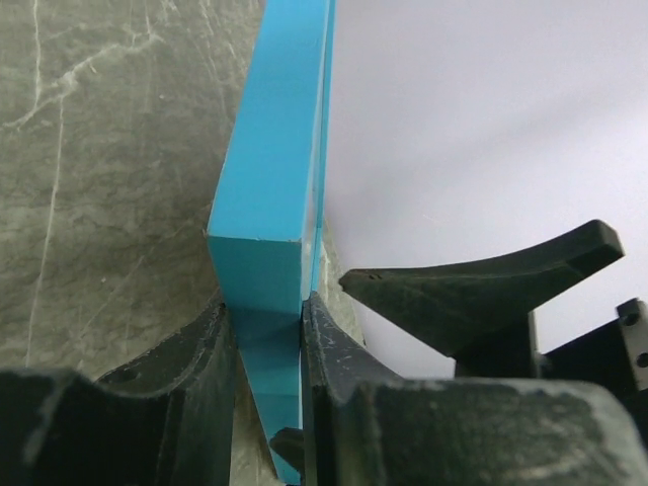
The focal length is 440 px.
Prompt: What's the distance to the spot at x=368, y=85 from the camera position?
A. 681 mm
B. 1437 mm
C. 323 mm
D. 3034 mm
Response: A

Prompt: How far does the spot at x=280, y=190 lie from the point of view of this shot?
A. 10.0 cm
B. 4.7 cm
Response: A

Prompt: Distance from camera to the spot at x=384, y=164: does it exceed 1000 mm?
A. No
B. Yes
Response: A

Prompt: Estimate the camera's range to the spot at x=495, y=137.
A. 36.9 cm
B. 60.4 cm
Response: B

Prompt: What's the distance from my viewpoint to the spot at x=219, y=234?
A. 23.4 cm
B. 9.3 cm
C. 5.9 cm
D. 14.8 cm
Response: B

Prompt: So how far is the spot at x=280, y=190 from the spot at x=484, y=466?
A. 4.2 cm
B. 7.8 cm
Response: B

